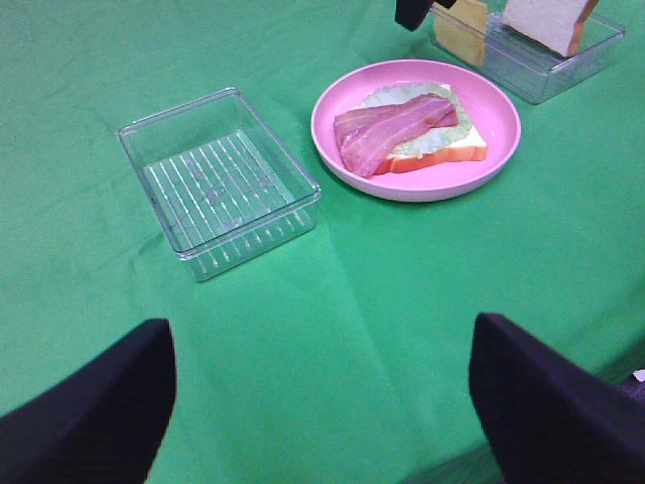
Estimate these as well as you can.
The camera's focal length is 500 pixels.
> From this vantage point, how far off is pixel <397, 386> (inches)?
14 in, roughly.
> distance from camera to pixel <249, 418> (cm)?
It's about 35 cm away.
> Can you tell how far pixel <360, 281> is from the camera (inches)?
17 in from the camera.
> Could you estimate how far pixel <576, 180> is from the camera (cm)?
Maybe 48 cm.
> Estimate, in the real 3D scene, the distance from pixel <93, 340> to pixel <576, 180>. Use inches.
~18 in
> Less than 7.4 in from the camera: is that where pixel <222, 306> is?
No
